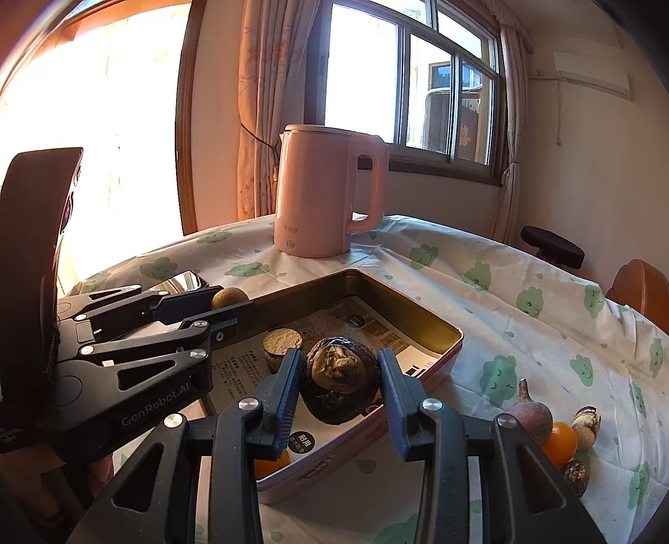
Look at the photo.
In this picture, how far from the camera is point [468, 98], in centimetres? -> It's roughly 140.9 cm from the lens.
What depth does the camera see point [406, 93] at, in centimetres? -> The depth is 112.9 cm.
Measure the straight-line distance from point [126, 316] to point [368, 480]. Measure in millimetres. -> That's roughly 184 mm.
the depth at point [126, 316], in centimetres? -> Around 11.6 cm.
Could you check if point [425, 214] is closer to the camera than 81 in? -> yes
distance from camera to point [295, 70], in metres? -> Its depth is about 0.722 m.
